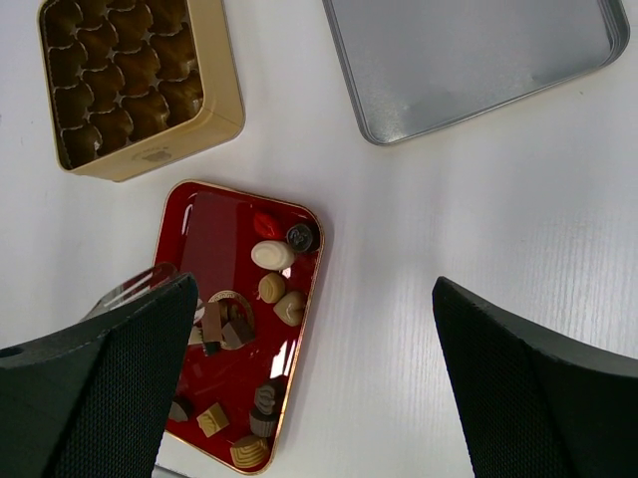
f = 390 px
To tow the silver lid further from the centre of the photo, which side of it should the rope be tied to, left or right?
[A] right
[B] left
[A] right
If I flick the silver lid sideways toward whichever left-or-right border of the image is closest, does it go left or right?
[A] left
[B] right
[B] right
